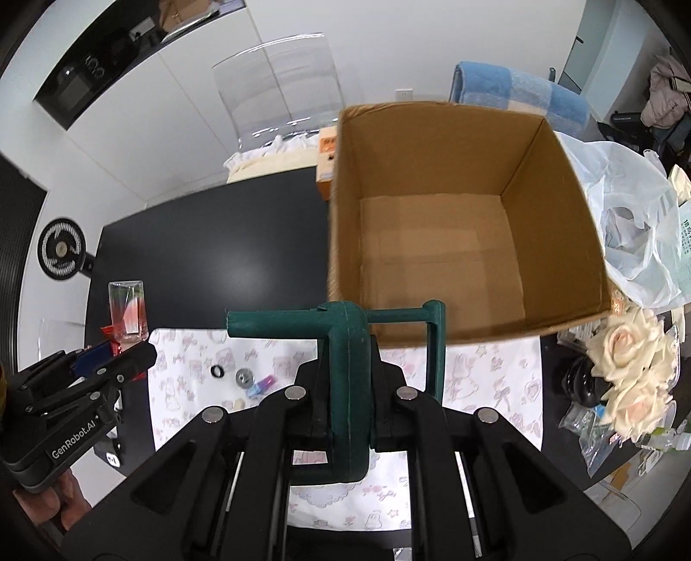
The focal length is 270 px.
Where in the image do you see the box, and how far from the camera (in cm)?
(454, 225), 38.4 cm

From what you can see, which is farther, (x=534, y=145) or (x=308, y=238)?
(x=308, y=238)

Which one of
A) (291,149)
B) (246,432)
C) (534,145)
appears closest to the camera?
(246,432)

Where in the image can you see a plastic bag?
(631,242)

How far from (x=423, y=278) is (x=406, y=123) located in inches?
8.48

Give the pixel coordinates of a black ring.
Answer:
(217, 371)

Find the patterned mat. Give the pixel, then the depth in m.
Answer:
(488,380), 0.324 m

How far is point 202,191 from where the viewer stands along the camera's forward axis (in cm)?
50.6

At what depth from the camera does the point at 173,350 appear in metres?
0.424

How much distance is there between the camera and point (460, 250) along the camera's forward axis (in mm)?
375

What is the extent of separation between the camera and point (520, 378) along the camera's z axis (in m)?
0.313

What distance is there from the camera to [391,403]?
7.8 centimetres

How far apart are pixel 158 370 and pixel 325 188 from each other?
1.580 feet

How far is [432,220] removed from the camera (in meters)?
0.391

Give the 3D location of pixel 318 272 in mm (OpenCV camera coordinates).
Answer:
(-41, -10, 412)

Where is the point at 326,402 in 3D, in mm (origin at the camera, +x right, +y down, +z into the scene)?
(-6, 41, 80)

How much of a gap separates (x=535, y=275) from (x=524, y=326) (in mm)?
81

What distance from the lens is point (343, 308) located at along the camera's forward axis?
8.7cm

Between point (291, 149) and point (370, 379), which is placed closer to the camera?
point (370, 379)

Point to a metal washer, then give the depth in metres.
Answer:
(244, 376), 0.391 metres

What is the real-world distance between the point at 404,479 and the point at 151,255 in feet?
2.185

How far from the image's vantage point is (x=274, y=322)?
87 mm
